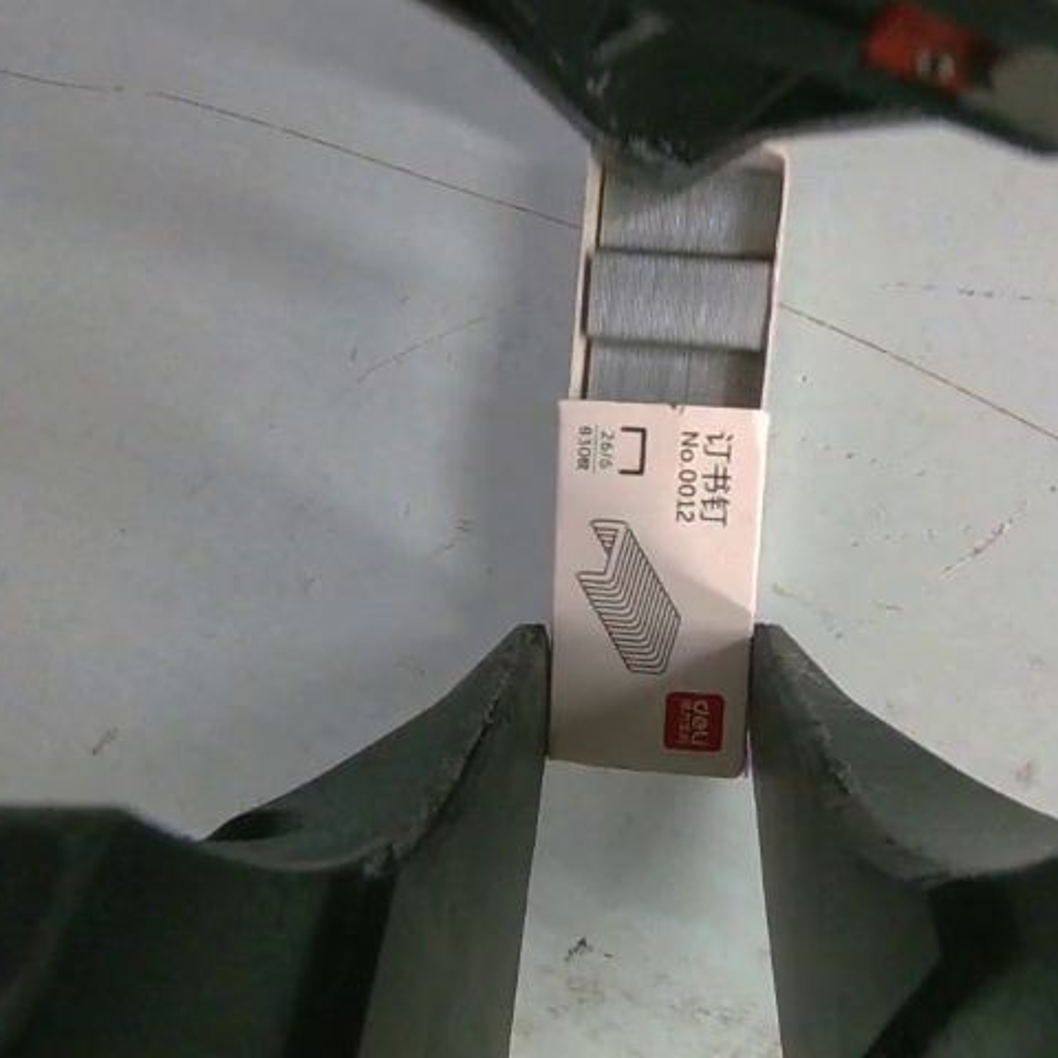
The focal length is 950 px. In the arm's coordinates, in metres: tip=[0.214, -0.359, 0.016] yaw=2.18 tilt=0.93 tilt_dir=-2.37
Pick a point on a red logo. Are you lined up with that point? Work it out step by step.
Red logo: at (693, 710)
Spot straight below the gripper: (648, 643)
Offset right in the image ≈ 0.009 m
Offset up in the image ≈ -0.009 m
Image right, in the arm's axes = (cos(yaw), sin(yaw)) = (cos(2.18), sin(2.18)) = (-0.572, 0.820)
Image up, in the arm's axes = (-sin(yaw), cos(yaw)) = (-0.820, -0.572)
Move = offset right × image right + offset up × image up = 0.009 × (-0.572, 0.820) + (-0.009) × (-0.820, -0.572) = (0.002, 0.013) m
Target = tip + move = (0.214, -0.359) + (0.002, 0.013) = (0.216, -0.346) m
Length of the move = √(0.002² + 0.013²) = 0.013 m
Lined up (within 0.02 m)? 0.013 < 0.02, so yes
